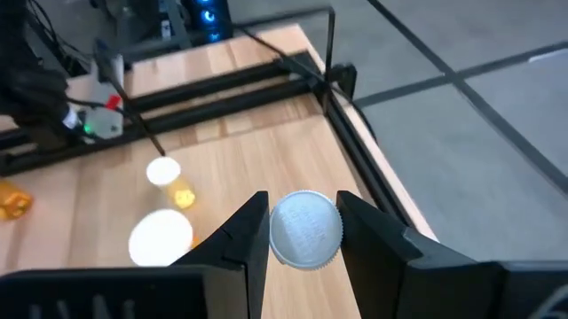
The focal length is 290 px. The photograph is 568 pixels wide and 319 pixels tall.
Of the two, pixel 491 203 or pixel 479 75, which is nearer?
pixel 491 203

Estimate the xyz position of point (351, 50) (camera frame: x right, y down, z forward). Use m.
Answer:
(0.441, -0.676, 1.854)

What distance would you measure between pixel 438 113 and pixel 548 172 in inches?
20.01

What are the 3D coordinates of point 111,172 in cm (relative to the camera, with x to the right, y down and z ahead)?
(-22.5, 2.1, 38.1)

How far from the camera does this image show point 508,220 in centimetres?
112.8

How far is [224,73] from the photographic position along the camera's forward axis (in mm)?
446

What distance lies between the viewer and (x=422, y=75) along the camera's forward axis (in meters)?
1.657

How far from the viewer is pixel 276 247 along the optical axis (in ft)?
0.323

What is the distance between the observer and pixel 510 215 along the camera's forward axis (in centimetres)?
113.7

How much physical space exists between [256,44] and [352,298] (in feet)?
1.406

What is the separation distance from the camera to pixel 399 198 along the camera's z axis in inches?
12.49

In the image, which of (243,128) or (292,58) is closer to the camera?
(243,128)

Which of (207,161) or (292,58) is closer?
(207,161)

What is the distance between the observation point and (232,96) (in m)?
0.420

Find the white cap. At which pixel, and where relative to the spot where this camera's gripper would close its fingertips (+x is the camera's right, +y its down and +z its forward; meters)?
(303, 229), offset (-0.003, 0.007, -0.010)

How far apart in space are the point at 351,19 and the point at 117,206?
6.957 feet

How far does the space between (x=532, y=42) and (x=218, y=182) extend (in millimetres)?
2249

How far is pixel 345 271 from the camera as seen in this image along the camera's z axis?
250mm
